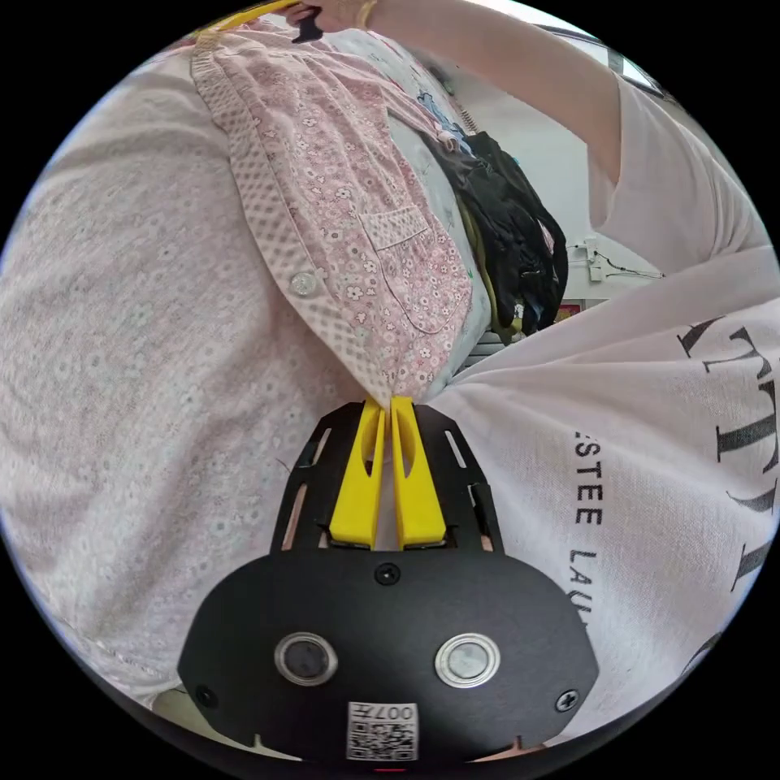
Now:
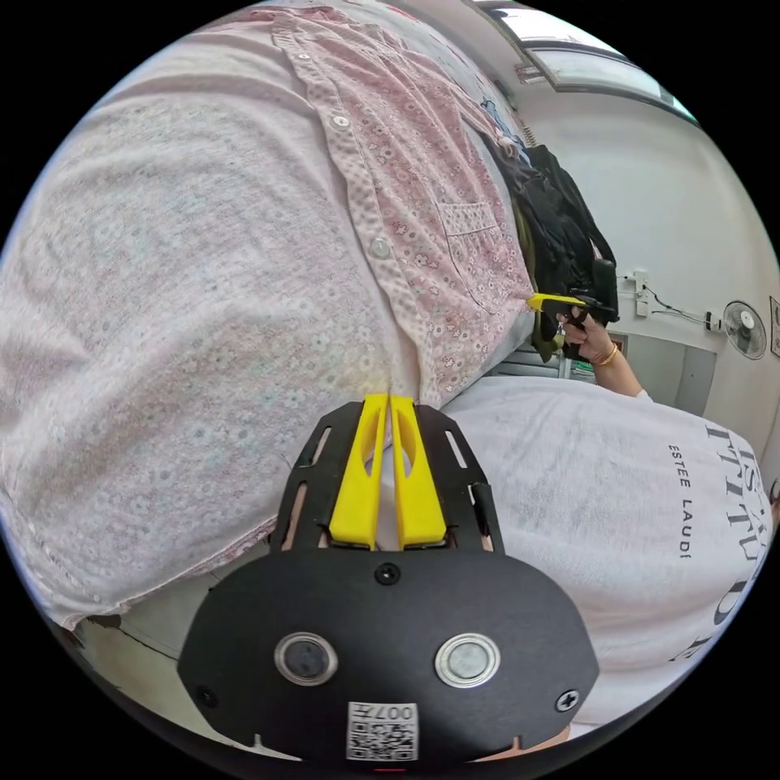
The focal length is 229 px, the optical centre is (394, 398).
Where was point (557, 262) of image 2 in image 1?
[507, 250]
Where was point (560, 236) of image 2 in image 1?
[507, 223]
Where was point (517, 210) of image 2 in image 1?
[462, 207]
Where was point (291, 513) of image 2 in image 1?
on the gripper
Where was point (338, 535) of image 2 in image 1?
on the gripper
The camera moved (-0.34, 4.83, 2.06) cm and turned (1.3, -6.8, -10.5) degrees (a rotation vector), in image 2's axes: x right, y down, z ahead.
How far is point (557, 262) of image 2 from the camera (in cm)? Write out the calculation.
Same point in image 1: (507, 250)
Lens distortion: too large to triangulate
Depth ≈ 57.8 cm
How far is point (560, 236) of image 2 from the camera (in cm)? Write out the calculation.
Same point in image 1: (507, 223)
Lens distortion: too large to triangulate
Depth ≈ 56.2 cm
